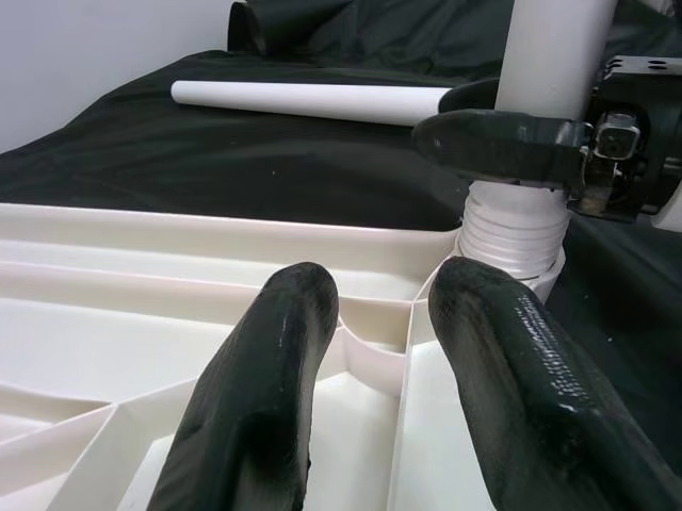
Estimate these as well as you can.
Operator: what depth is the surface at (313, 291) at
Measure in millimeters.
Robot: 85
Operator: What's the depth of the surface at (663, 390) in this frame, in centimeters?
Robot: 19.7
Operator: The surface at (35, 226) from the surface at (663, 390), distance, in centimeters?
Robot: 38.0
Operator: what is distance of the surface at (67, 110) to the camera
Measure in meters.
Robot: 0.471
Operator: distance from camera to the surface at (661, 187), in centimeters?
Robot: 14.6
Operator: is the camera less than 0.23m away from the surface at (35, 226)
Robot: No
